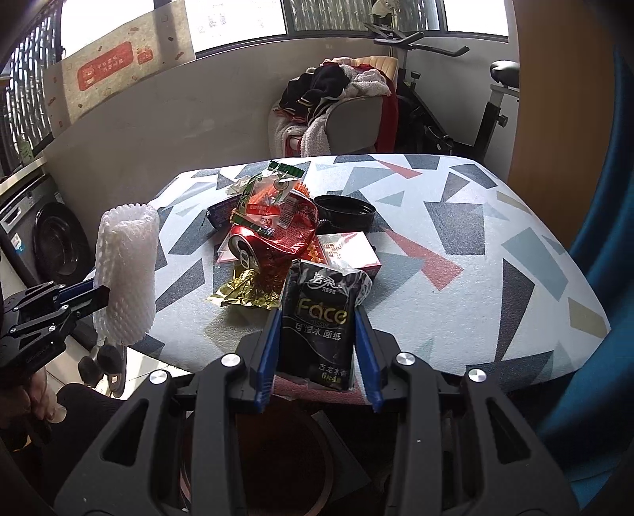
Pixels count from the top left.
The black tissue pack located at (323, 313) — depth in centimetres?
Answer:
11.7
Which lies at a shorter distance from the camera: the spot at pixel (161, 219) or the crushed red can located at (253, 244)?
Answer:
crushed red can located at (253, 244)
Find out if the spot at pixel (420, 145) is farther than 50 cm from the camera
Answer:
yes
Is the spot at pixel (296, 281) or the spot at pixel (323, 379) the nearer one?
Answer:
spot at pixel (323, 379)
